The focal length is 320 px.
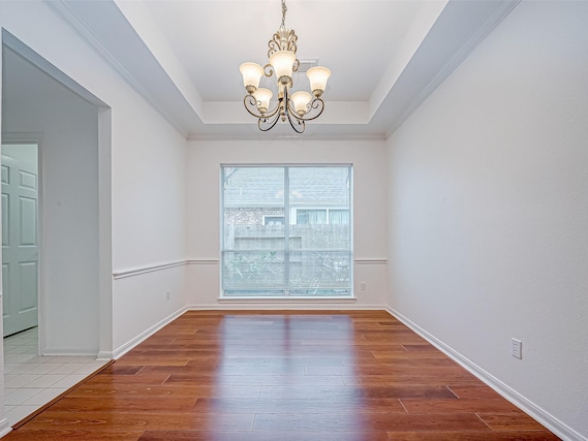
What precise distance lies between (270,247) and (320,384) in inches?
109

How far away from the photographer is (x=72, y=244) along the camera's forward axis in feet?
9.43

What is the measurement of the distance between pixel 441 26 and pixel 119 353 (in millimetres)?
3639

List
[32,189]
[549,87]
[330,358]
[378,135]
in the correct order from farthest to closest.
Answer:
[378,135] → [32,189] → [330,358] → [549,87]

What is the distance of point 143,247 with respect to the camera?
3.25m

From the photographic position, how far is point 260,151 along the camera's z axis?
15.5 feet

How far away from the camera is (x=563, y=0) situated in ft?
5.47

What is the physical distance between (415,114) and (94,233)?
3.49 meters

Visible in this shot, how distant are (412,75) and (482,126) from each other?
3.11ft

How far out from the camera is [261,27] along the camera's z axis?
270 cm

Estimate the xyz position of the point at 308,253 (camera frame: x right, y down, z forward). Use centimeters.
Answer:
(22, 50, 489)

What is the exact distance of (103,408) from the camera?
1.95 meters

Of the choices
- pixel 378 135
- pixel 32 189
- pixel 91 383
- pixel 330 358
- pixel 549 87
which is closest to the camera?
pixel 549 87

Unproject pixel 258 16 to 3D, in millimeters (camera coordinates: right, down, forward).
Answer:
(-281, -1628, 2561)

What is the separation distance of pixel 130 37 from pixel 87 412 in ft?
8.32

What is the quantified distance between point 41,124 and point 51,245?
111cm

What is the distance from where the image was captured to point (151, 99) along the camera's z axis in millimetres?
3380

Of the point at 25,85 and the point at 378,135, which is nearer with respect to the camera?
the point at 25,85

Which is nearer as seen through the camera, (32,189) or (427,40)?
(427,40)

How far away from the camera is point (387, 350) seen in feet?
9.78

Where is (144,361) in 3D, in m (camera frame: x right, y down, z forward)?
(-1.26, 1.19, 2.69)

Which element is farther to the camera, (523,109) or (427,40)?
(427,40)

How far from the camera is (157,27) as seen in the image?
8.68 feet
